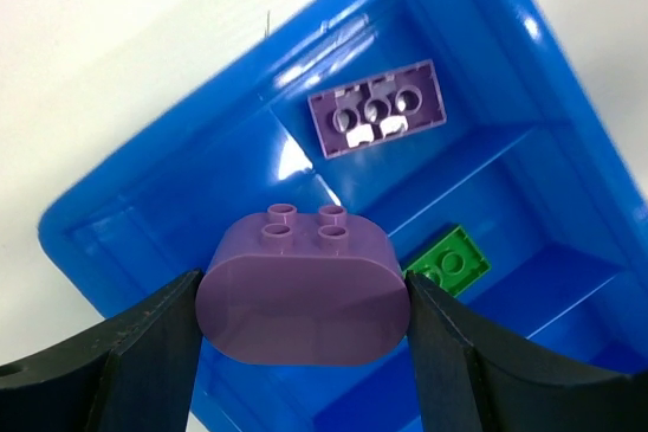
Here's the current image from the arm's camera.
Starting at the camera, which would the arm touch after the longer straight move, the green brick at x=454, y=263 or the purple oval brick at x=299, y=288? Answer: the green brick
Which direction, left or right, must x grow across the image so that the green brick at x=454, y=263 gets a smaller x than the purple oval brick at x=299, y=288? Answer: left
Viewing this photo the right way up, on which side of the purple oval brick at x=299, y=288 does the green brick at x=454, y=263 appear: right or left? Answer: right
